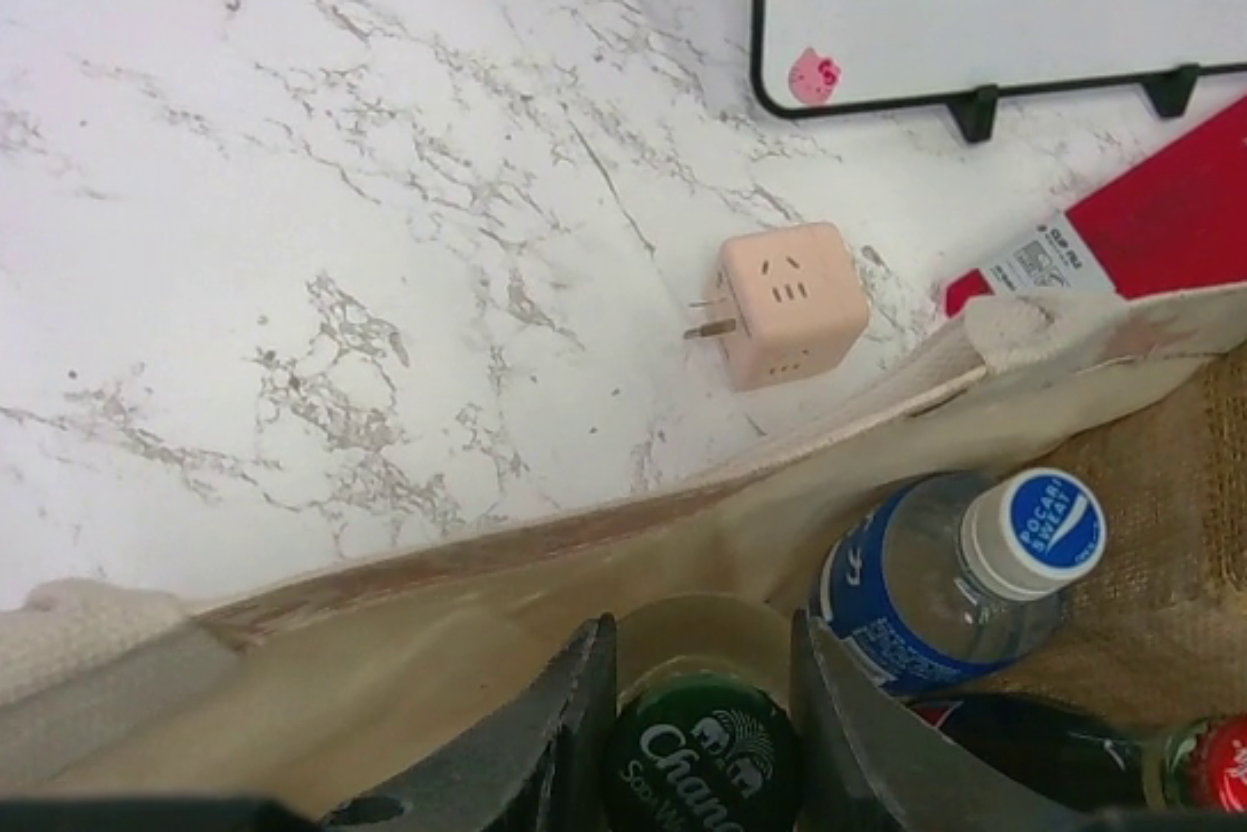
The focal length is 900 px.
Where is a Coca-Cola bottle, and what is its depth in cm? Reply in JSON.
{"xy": [1220, 766], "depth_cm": 17.2}
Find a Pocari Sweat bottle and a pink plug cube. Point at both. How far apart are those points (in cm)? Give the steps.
Pocari Sweat bottle: at (968, 576), depth ≈ 24.2 cm
Pink plug cube: at (778, 303), depth ≈ 39.9 cm
Difference across the image ≈ 12.0 cm
Depth difference = 39.9 − 24.2 = 15.7 cm
Straight-line distance = √(difference across the image² + depth difference²) = √(12.0² + 15.7²) = 19.8 cm
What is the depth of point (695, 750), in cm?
11.8
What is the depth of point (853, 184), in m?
0.497
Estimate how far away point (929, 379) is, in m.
0.183
